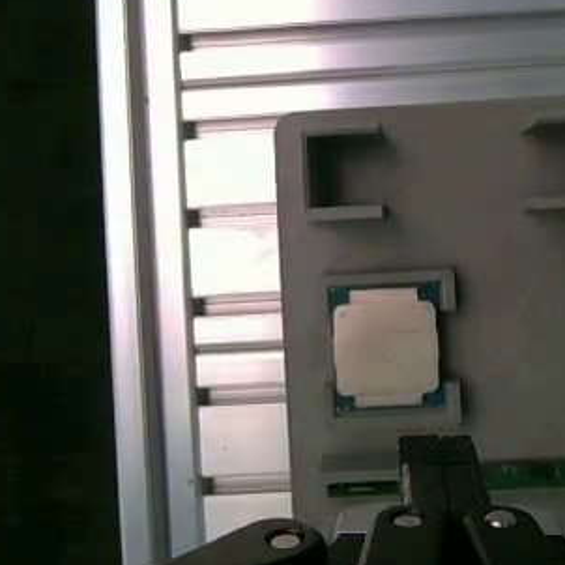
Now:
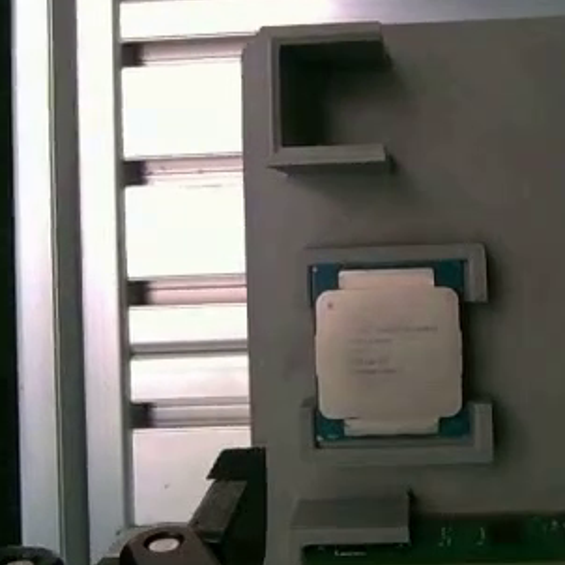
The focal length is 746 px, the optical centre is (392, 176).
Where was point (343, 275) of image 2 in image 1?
[352, 294]
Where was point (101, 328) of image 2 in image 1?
[174, 334]
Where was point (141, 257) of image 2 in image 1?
[201, 280]
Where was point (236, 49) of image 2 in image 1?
[270, 124]
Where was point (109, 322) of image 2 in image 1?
[179, 330]
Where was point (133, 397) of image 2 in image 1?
[198, 384]
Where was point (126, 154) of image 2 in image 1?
[188, 205]
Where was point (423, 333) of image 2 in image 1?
[410, 334]
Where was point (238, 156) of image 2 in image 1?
[272, 204]
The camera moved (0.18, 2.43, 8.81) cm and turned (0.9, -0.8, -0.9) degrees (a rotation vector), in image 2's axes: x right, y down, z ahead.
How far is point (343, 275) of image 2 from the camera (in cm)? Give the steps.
Match in image 1: (352, 294)
Lens distortion: small
Corrected for the turn = (352, 294) rotated by (-0.9, 0.8, 0.9) degrees = (360, 305)
Shift in y = 305 - 275 = 30 px
Pixels from centre = 305 - 176 = 129 px
Depth = (focal length * move down - pixels from centre * move ahead) / shift = (746 * 2.43 - 129 * 8.81) / 30 = (1812.78 - 1136.49) / 30 = 676.29 / 30 = 22.5 cm
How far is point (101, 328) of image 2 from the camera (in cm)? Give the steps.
Match in image 1: (174, 334)
Lens distortion: small
Corrected for the turn = (174, 334) rotated by (-0.9, 0.8, 0.9) degrees = (182, 342)
Shift in x = 182 - 101 = 81 px
Pixels from centre = 182 - 392 = -210 px
Depth = (focal length * move right - pixels from centre * move ahead) / shift = (746 * 0.18 - (-210) * 8.81) / 81 = (134.28 - (-1850.1)) / 81 = 1984.38 / 81 = 24.5 cm
